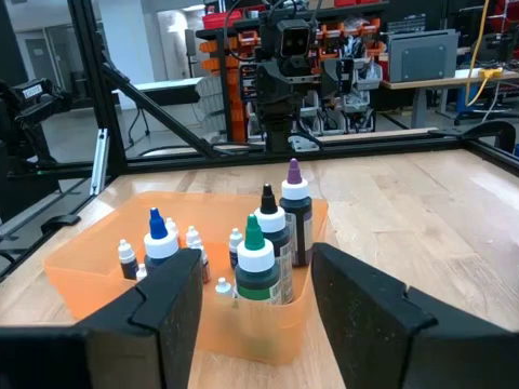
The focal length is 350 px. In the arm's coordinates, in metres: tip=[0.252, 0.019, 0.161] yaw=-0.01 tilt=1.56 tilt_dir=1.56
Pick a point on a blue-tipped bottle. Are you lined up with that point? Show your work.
Blue-tipped bottle: at (161, 244)
Where the gripper would land if it went straight down: below the picture
Gap right in the picture: about -0.073 m
Gap up in the picture: about 0.165 m
Picture right, in the arm's axes = (cos(yaw), sin(yaw)) = (cos(-0.01), sin(-0.01)) = (1.000, -0.010)
Picture up, in the arm's axes = (-sin(yaw), cos(yaw)) = (0.010, 1.000)
Move = gap right * picture right + gap up * picture up = -0.073 * (1.000, -0.010) + 0.165 * (0.010, 1.000) = (-0.071, 0.166) m
Target = tip + move = (0.252, 0.019) + (-0.071, 0.166) = (0.181, 0.185) m
Length of the move = sqrt((-0.071)^2 + 0.166^2) = 0.181 m
Lined up (within 0.02 m)? 0.181 >= 0.02, so no
